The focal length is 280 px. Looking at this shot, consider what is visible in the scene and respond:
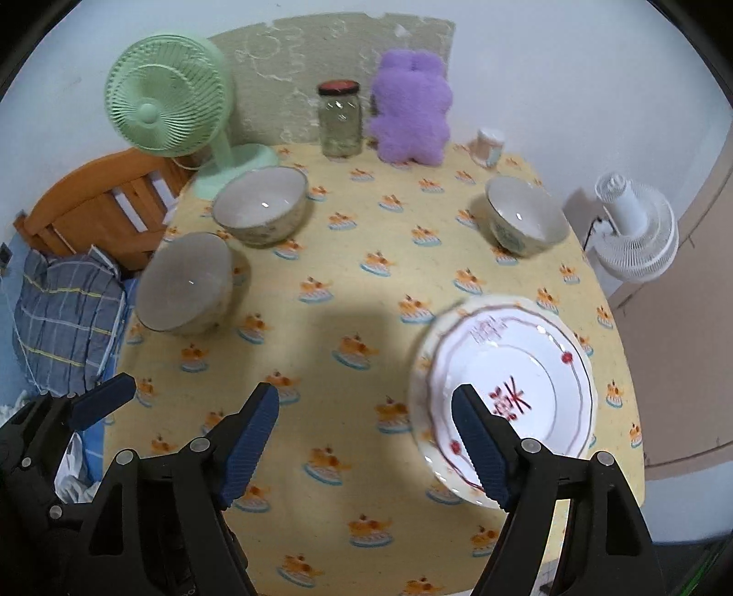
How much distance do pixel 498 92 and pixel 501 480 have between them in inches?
24.92

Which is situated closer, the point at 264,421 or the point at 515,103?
the point at 264,421

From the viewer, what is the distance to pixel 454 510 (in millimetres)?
208

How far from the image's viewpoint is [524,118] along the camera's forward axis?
0.43 m

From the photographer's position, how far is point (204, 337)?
0.29 meters

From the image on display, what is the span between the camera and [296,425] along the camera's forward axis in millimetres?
251

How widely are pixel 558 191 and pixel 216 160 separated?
829 millimetres

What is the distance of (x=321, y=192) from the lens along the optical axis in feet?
1.34

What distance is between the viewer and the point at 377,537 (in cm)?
19.8

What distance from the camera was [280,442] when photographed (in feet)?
0.80

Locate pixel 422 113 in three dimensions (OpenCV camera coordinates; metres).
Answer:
(0.094, -0.326, 0.370)

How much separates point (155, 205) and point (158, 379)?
0.56 m

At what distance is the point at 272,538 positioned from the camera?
194 mm

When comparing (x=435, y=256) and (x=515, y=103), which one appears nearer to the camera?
(x=435, y=256)

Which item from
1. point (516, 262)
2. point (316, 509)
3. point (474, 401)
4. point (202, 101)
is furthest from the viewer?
point (516, 262)

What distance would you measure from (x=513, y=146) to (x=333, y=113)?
1.359 ft

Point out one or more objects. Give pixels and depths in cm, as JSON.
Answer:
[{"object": "plates", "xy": [517, 366], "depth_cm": 25.1}]

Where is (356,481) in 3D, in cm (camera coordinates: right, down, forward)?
(-0.7, 15.2, 22.6)
